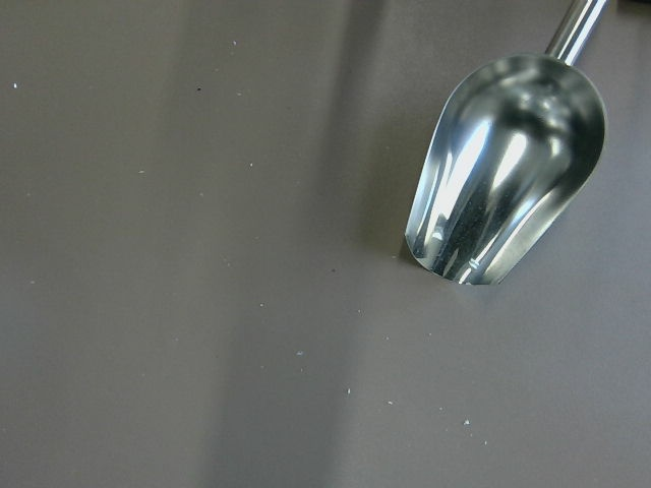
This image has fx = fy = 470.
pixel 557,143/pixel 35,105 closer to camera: Pixel 557,143.
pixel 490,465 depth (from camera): 31 centimeters.
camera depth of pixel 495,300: 32 centimeters.
